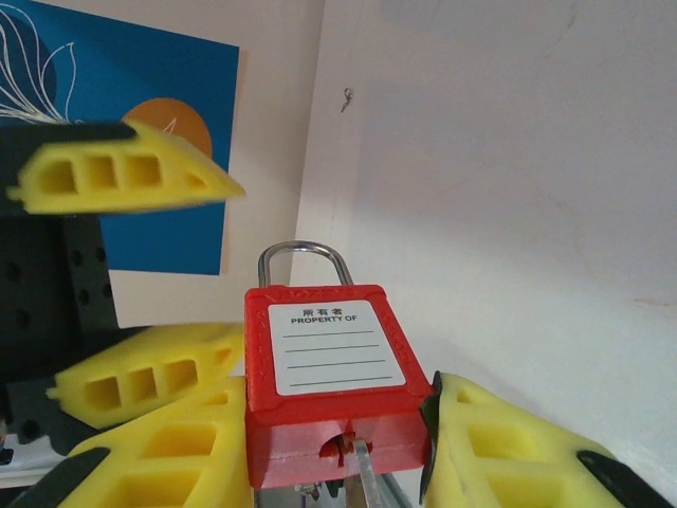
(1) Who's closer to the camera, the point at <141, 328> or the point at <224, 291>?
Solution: the point at <141, 328>
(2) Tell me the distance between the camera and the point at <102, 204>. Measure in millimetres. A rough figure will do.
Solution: around 126 mm
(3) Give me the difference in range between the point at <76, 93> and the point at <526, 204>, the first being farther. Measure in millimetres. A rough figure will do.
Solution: around 425 mm
